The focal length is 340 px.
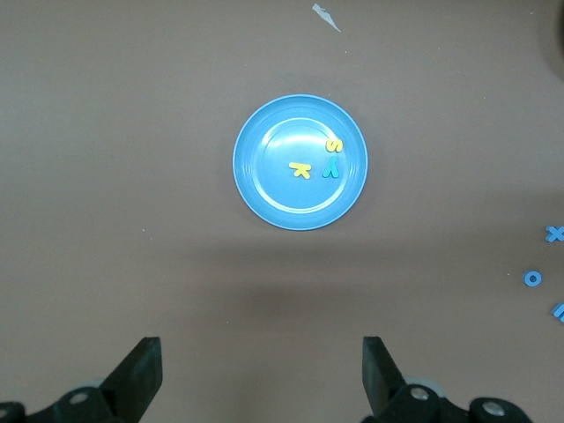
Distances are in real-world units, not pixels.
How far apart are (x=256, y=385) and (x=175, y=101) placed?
1.557ft

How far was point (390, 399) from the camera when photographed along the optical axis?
0.111 meters

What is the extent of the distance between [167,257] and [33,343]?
0.279 metres

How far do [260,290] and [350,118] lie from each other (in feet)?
0.974

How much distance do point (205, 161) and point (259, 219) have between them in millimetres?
122

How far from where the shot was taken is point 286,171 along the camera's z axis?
0.518 metres

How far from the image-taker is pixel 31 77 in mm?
519

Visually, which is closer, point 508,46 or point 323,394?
point 508,46

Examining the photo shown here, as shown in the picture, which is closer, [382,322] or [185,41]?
[185,41]

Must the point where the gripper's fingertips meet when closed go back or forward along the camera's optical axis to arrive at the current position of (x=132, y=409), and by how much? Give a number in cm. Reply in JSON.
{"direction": "back", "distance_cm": 4.2}

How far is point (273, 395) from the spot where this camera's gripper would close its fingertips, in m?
0.469

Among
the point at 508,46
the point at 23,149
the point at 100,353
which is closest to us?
the point at 508,46

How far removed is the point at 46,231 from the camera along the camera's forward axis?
1.794ft

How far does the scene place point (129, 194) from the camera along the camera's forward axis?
1.758ft

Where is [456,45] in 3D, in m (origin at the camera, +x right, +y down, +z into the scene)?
(0.251, -0.249, 0.496)

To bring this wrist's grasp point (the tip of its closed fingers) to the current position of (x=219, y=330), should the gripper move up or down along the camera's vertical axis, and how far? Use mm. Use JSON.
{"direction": "down", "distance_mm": 125}

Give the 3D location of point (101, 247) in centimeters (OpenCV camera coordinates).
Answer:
(-29.5, 5.1, 54.7)

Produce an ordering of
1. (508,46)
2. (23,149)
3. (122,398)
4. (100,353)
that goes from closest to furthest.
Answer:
(122,398) → (508,46) → (23,149) → (100,353)

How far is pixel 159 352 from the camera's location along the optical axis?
0.495 ft

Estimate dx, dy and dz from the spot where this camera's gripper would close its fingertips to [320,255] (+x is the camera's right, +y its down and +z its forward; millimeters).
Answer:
(66, 0, 374)

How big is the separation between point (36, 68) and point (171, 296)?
408mm

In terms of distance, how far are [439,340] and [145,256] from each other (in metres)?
0.493

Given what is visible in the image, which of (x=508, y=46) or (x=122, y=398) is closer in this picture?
(x=122, y=398)

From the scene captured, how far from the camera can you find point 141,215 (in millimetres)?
539

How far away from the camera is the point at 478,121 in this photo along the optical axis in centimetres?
50.8

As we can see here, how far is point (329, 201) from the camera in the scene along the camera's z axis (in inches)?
20.47

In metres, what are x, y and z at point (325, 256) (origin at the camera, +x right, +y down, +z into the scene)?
(0.064, 0.065, 0.538)
